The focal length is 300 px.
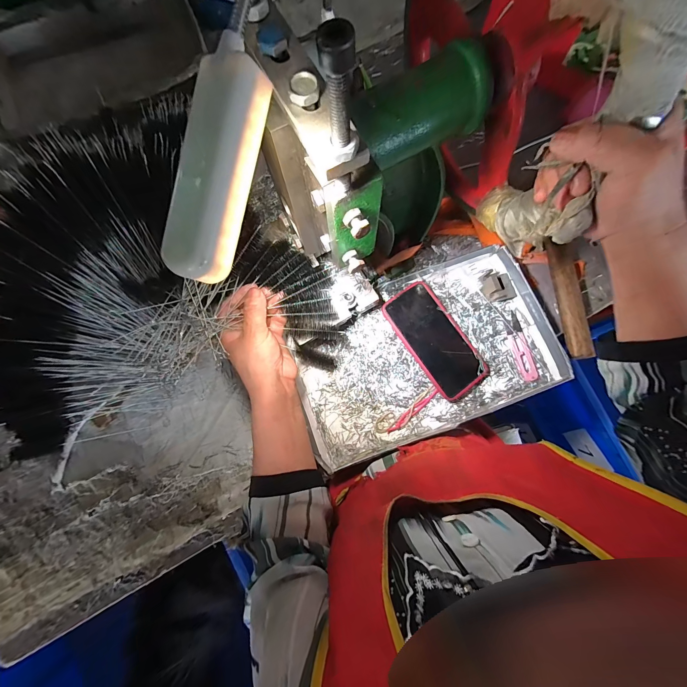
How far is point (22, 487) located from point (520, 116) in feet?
2.353

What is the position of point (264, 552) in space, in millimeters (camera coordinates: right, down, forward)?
(-75, 198, 286)

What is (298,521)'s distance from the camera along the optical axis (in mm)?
304

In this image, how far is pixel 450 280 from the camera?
0.459 meters

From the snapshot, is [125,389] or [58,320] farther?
[125,389]

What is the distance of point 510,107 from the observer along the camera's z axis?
25.6cm

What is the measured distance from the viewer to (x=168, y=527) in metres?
0.389

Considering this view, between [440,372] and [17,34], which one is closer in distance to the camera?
[440,372]

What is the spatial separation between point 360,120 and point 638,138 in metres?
0.174

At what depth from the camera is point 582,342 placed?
0.412 meters

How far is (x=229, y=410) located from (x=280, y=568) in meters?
0.212

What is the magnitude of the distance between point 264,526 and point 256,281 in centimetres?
25.8

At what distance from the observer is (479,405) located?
1.386 feet

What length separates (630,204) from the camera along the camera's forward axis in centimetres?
20.5

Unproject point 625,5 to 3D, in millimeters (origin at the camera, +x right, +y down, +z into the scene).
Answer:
(151, -181, 162)

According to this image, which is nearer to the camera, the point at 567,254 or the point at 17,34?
the point at 567,254

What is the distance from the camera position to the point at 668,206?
0.677 ft

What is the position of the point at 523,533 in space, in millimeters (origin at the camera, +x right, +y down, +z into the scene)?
(130, 138, 220)

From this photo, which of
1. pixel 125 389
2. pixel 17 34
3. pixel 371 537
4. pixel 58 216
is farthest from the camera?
pixel 17 34

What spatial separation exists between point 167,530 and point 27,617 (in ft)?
0.652

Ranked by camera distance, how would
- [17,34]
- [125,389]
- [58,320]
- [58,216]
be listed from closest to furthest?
[58,216]
[58,320]
[125,389]
[17,34]

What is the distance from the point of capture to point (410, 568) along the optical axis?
0.211 m

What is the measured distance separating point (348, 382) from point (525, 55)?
1.181 ft
